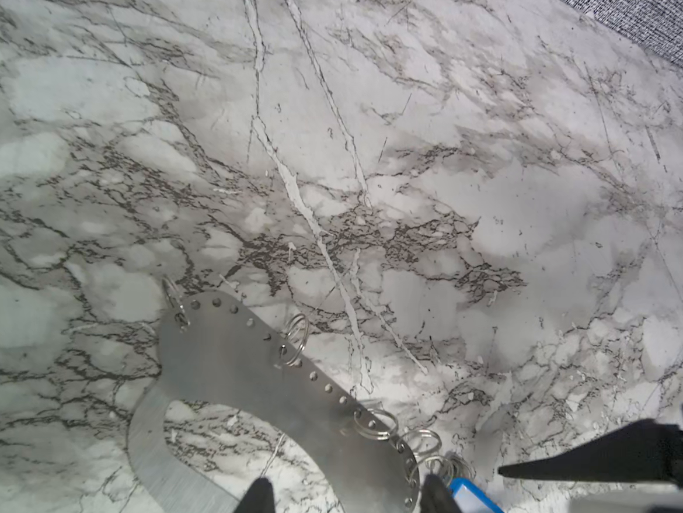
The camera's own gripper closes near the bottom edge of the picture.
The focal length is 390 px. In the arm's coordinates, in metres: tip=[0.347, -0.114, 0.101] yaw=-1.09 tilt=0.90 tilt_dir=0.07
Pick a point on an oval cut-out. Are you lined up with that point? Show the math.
Oval cut-out: at (257, 462)
Where the gripper would land, going straight down: (245, 465)
Gap right in the picture ~ 0.005 m
Gap up in the picture ~ 0.001 m
Picture right, in the arm's axes = (cos(yaw), sin(yaw)) = (cos(-1.09), sin(-1.09)) = (0.462, -0.887)
Picture up, in the arm's axes = (-sin(yaw), cos(yaw)) = (0.887, 0.462)
Move = gap right * picture right + gap up * picture up = 0.005 * (0.462, -0.887) + 0.001 * (0.887, 0.462) = (0.003, -0.004) m
Goal = tip + move = (0.347, -0.114) + (0.003, -0.004) = (0.350, -0.118) m
Length of the move = sqrt(0.003**2 + (-0.004)**2) = 0.005 m
Lined up (within 0.02 m)? 0.005 < 0.02, so yes
